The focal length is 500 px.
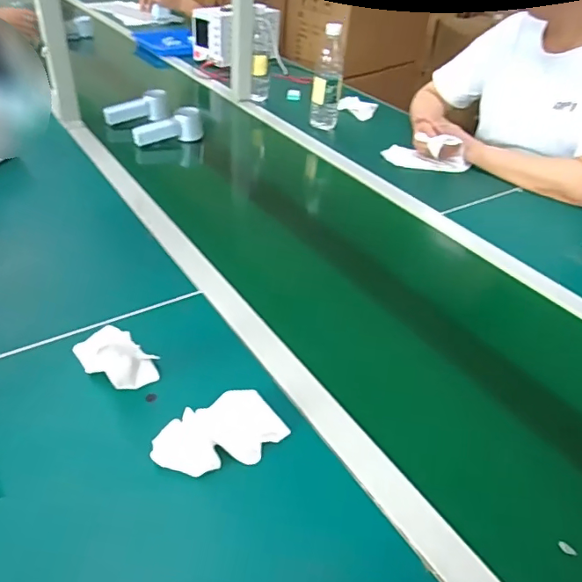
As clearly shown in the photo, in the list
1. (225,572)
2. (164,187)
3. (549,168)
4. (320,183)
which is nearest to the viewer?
(225,572)

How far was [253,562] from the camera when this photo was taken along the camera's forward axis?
0.419 metres

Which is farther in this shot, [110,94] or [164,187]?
[110,94]

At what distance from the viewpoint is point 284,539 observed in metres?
0.437

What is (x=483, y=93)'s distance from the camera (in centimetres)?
120.3

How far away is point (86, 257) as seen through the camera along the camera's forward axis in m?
0.756

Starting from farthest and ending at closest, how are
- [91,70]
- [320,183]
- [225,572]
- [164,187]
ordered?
[91,70], [320,183], [164,187], [225,572]

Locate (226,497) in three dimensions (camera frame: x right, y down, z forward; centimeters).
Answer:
(-5.9, 18.7, 45.7)

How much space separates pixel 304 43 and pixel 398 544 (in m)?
2.364

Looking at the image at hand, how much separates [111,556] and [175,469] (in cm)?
8.6

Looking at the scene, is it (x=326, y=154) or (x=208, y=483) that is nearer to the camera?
(x=208, y=483)

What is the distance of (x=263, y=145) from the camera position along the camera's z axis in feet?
4.702

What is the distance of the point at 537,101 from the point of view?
1.096 meters

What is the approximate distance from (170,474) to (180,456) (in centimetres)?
1.8

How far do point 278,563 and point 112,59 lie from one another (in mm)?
1910

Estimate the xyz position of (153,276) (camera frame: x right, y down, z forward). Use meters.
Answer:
(-0.197, -0.021, 0.721)

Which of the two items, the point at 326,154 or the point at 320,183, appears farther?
the point at 320,183

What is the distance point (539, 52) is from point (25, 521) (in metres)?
1.237

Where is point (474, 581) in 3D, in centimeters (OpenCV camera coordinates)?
(14.8, 23.4, 40.7)

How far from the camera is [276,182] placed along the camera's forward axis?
4.719 feet

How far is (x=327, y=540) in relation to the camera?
1.436 feet

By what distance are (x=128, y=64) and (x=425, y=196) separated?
1369 mm

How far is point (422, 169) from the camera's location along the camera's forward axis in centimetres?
109.5
